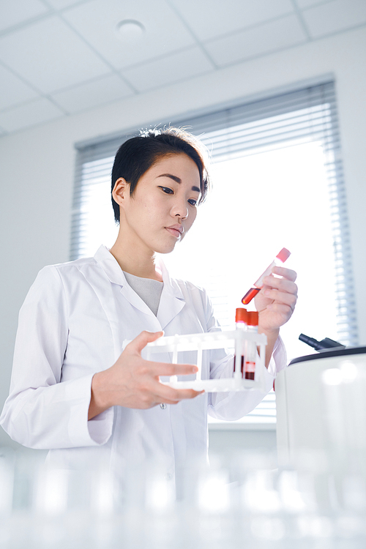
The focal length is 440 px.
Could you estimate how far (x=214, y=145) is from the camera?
2.32 m

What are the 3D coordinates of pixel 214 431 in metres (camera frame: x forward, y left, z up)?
(2.00, -0.14, -0.71)

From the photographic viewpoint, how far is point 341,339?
1825 mm

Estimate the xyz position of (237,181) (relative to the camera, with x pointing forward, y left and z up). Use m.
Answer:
(2.24, -0.28, 0.47)

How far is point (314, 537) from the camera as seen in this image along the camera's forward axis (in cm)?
27

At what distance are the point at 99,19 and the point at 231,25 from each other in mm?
602

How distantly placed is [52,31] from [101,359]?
1.84m

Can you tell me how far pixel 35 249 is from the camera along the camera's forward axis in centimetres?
266

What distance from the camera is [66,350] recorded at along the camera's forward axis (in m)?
0.93

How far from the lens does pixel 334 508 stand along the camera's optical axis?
297 millimetres

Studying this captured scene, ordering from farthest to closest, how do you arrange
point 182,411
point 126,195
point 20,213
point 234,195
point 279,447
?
point 20,213 → point 234,195 → point 126,195 → point 182,411 → point 279,447

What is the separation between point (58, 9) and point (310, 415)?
211cm

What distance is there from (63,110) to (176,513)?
2.78m

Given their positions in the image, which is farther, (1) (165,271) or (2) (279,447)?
(1) (165,271)

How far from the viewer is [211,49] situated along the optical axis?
7.20 feet

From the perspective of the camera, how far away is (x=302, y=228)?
79.4 inches

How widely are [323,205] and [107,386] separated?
5.14 feet

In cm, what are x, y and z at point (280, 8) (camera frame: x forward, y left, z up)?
(194, -43, 116)

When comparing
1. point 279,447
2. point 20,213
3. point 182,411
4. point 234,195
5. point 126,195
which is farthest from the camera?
point 20,213

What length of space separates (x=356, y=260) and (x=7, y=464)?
175cm

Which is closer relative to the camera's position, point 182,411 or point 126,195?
point 182,411

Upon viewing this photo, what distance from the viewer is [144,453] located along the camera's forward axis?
2.81 ft

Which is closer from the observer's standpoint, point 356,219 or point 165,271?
point 165,271
